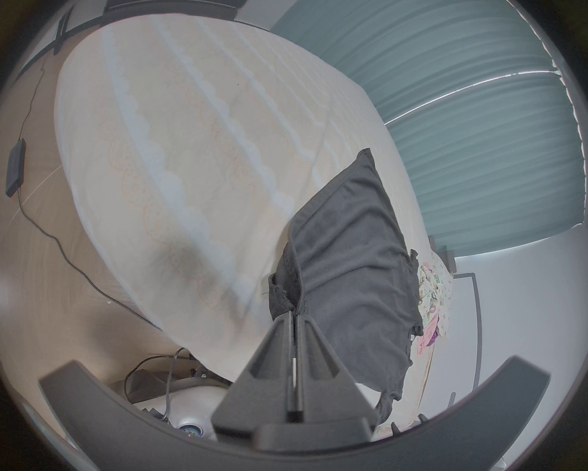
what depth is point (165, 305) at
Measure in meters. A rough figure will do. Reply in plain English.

Point (165, 305) appears at a camera distance of 0.08 meters.

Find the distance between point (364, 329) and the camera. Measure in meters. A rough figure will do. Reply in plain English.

From the lens, point (364, 329) is about 0.20 meters away.

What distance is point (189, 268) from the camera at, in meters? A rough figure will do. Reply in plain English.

From the viewpoint of this photo, point (189, 268) is 0.09 meters away.

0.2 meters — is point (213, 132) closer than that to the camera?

Yes.

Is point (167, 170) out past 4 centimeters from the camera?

Yes.

